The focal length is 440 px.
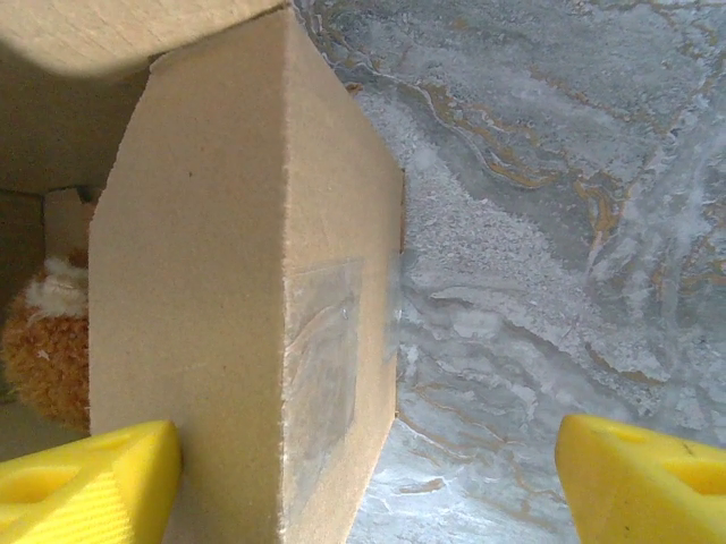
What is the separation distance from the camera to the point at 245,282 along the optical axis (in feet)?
0.27

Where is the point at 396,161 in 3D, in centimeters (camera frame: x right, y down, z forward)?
(1.6, -5.5, 22.0)

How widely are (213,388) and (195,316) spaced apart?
0.01 metres

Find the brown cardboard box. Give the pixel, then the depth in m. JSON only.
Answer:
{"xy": [216, 283], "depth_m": 0.086}

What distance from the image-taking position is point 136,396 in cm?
9.8

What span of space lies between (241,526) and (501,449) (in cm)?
17.8

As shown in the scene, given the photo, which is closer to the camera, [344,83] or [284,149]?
[284,149]

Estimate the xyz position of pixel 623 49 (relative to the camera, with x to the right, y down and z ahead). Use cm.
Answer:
(13.0, -11.2, 22.0)

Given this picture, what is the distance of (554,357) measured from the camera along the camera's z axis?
22.4 cm

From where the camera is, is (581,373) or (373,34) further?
(373,34)

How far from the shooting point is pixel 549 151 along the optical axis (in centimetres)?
22.7

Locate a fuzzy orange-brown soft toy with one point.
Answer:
[47,357]

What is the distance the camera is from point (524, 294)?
0.23 m

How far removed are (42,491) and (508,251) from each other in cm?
21.0

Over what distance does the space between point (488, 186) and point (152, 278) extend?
0.18 m

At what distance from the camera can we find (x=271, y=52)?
0.271 feet

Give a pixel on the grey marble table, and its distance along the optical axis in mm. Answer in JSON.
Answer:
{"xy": [545, 249], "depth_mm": 226}

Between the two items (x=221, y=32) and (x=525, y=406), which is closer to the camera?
(x=221, y=32)

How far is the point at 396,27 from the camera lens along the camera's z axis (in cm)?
24.4

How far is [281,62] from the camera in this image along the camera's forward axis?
0.269ft

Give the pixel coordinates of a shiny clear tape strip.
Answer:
[322, 374]
